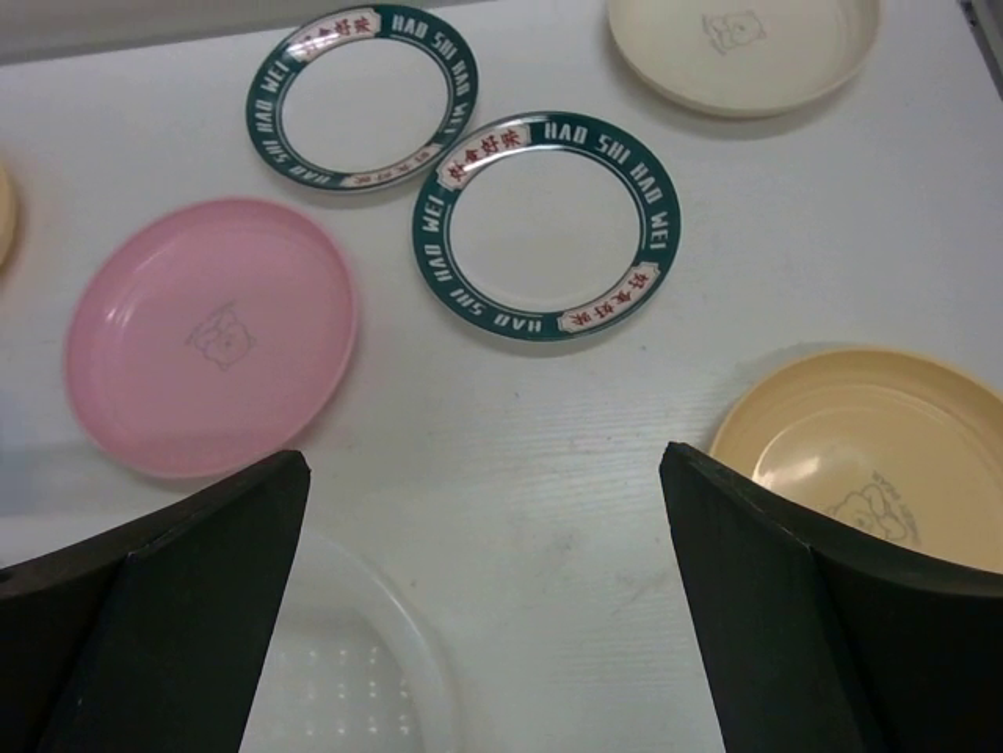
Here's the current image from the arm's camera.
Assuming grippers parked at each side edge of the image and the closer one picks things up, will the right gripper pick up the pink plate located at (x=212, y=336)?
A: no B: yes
A

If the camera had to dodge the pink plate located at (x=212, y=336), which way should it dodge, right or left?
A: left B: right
B

